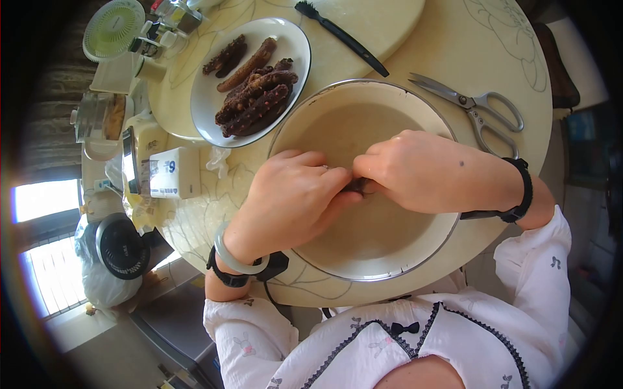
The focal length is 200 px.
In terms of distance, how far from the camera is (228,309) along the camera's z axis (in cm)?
22.7

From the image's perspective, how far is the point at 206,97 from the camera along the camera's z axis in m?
0.240

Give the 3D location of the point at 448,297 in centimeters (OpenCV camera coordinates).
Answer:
(18.4, 15.1, 20.9)

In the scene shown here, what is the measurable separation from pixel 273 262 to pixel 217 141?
173mm

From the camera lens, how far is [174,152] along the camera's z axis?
10.92 inches

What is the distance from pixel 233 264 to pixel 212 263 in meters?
0.056

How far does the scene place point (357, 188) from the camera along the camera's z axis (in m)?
0.203

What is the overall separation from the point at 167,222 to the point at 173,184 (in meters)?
0.176

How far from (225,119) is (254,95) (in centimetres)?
4.4

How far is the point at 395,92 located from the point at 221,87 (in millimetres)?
225

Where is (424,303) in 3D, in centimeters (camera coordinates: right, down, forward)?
(15.6, 16.5, 22.9)

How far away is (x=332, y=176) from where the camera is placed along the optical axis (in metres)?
0.180

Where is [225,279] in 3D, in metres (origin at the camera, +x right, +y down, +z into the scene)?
(-0.117, 0.111, 0.212)

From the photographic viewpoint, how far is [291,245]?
182mm

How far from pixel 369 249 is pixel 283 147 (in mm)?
150

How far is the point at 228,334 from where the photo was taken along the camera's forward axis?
8.11 inches

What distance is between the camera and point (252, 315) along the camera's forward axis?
0.239 meters

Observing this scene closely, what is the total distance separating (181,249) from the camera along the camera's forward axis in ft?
1.223
